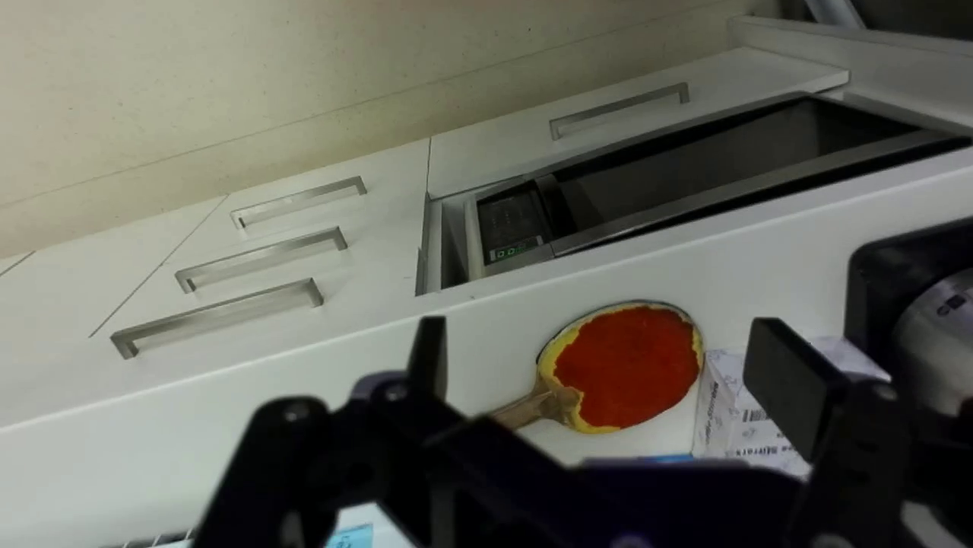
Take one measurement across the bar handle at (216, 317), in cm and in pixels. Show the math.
Physical span ≈ 23.8 cm
Endpoints: (115, 346), (318, 290)
Span in the image = √((318 - 115)² + (346 - 290)²) = 211 px
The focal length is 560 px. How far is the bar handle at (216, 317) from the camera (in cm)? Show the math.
Distance = focal length · physical span / span in the image = 560 · 23.8 / 211 = 63.2 cm
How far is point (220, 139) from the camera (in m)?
1.274
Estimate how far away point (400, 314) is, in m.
0.517
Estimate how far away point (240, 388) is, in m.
0.531
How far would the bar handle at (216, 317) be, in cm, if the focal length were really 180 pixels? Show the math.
Distance = focal length · physical span / span in the image = 180 · 23.8 / 211 = 20.3 cm
